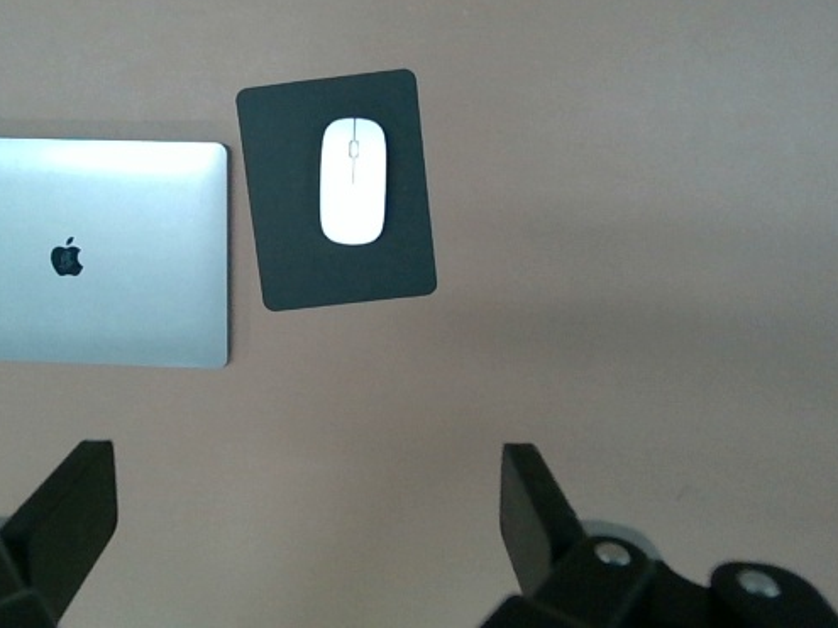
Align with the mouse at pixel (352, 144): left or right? I'm going with right.
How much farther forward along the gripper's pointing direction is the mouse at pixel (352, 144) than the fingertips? 42.7 centimetres.
